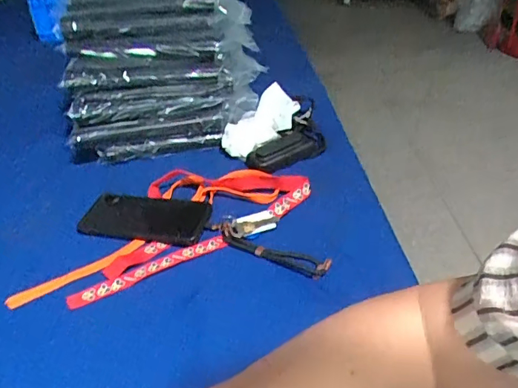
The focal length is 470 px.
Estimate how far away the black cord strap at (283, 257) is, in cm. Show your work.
Edge pixels: (224, 241), (329, 268)
Physical size ~ 13.1 cm
Size in pixels = sqrt((329 - 224)**2 + (268 - 241)**2) = 108 px
Distance from the camera = focal length * physical size / size in pixels = 470 * 13.1 / 108 = 57.0 cm
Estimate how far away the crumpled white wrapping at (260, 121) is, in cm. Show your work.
Edge pixels: (228, 154), (290, 97)
Physical size ~ 13.8 cm
Size in pixels = sqrt((290 - 228)**2 + (154 - 97)**2) = 84 px
Distance from the camera = focal length * physical size / size in pixels = 470 * 13.8 / 84 = 77.2 cm
